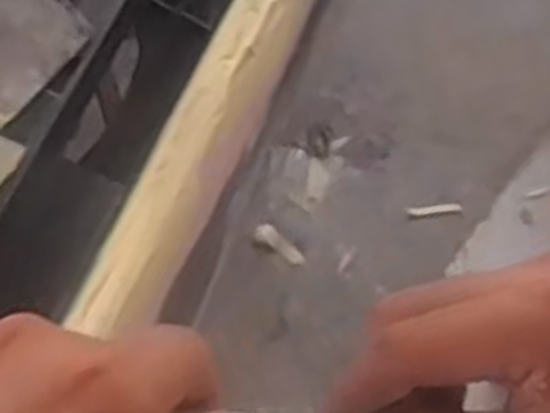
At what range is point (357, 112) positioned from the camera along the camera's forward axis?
5.625 ft

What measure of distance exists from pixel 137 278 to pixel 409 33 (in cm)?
123.3

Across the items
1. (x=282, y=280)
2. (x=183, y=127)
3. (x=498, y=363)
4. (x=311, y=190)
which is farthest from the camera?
(x=282, y=280)

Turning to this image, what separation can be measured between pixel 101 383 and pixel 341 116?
4.900 feet

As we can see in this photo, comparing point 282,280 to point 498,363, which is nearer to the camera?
point 498,363

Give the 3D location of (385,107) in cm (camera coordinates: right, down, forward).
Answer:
(17.5, -15.7, 172.6)

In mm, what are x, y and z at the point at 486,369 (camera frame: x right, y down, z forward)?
(59, 46, 308)

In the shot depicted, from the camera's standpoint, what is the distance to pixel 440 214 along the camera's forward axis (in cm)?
166.1

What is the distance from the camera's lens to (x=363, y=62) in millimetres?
1706

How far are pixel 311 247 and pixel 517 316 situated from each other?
130.5cm

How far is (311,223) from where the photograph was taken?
1601 mm

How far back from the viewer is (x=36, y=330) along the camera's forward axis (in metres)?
0.258

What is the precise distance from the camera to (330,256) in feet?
5.293

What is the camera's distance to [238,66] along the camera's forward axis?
631mm

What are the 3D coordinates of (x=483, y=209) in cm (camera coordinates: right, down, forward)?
(31.7, 0.5, 167.6)

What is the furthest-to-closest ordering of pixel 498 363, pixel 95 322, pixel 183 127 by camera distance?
1. pixel 183 127
2. pixel 95 322
3. pixel 498 363

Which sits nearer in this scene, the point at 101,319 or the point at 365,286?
the point at 101,319

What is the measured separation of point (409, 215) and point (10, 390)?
143.8 centimetres

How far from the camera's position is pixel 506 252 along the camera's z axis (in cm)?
168.9

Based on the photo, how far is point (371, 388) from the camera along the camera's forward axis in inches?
12.55

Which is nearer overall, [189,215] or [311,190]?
[189,215]

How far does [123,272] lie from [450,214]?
1.143 meters

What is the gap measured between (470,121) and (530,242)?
21.0 cm
